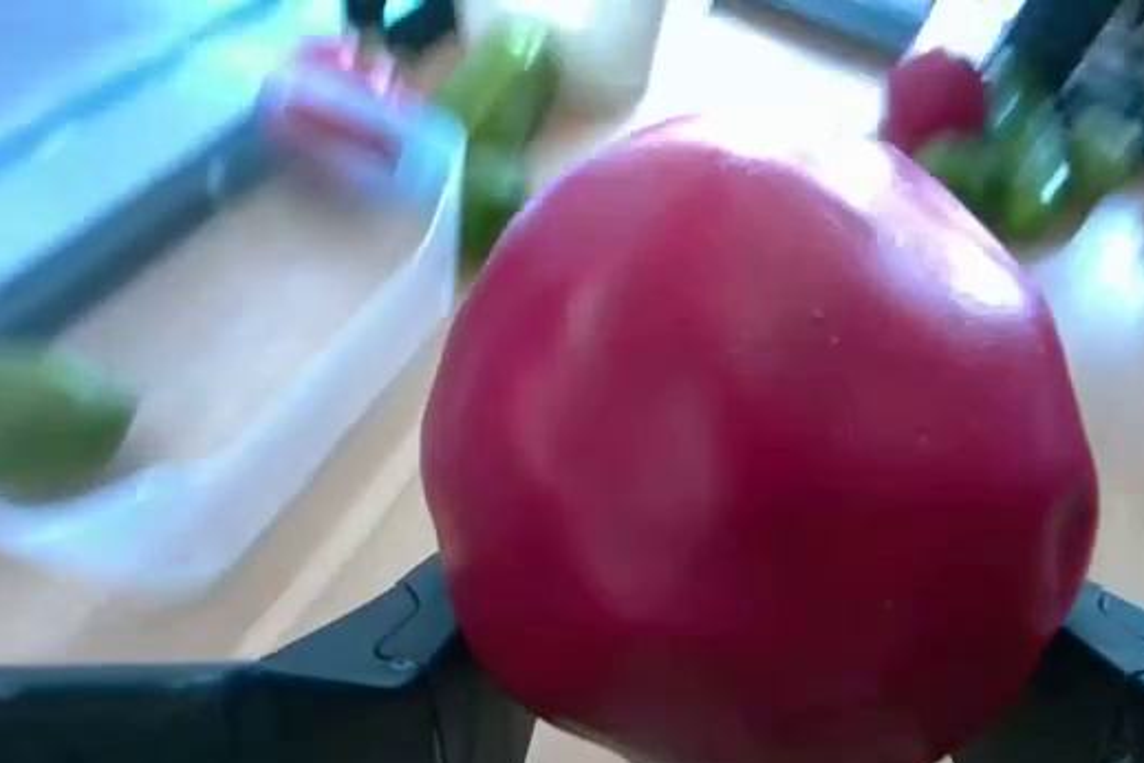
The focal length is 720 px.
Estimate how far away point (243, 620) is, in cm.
24.9
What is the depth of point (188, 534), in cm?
22.7
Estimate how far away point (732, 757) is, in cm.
6.4
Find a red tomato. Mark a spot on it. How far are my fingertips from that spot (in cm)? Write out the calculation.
Where the fingertips would meet: at (738, 528), depth ≈ 11.0 cm
Red tomato: at (761, 475), depth ≈ 5.6 cm
Forward = object depth - fingertip depth = 5.6 - 11.0 = -5.4 cm
Right of the fingertips ≈ -0.3 cm
Down from the fingertips ≈ -1.3 cm
Distance = sqrt(forward^2 + right^2 + down^2) = sqrt((-5.4)^2 + (-0.3)^2 + (-1.3)^2) = 5.6 cm
